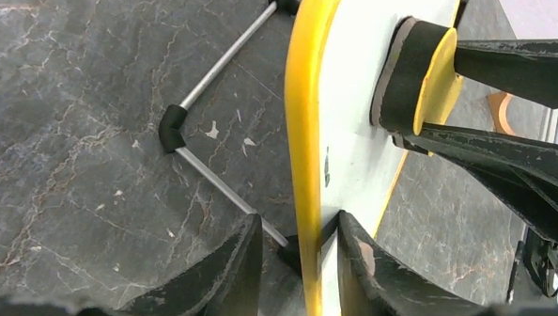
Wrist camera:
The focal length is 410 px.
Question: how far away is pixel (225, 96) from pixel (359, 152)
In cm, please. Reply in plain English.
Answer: Roughly 13.2 centimeters.

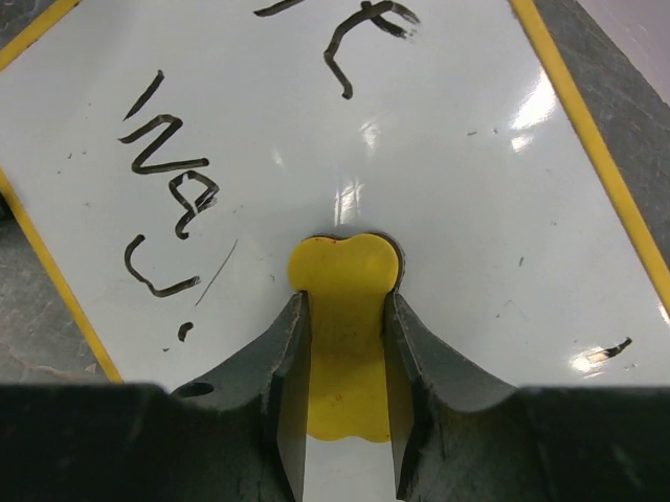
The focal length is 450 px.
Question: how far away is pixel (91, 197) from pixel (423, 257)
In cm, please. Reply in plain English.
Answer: Roughly 13.4 centimeters.

